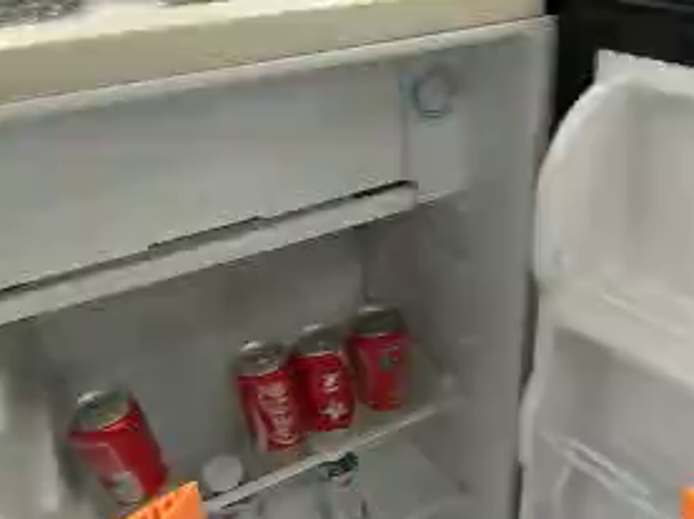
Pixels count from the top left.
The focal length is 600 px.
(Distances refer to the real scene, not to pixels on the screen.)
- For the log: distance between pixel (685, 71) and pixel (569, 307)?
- 148mm
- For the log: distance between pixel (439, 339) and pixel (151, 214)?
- 339mm
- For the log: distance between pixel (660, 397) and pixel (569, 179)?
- 151mm
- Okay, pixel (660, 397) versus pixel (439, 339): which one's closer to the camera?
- pixel (660, 397)
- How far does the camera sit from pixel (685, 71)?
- 322mm
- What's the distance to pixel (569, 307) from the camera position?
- 380mm
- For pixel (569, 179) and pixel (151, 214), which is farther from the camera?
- pixel (151, 214)
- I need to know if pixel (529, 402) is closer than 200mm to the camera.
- no
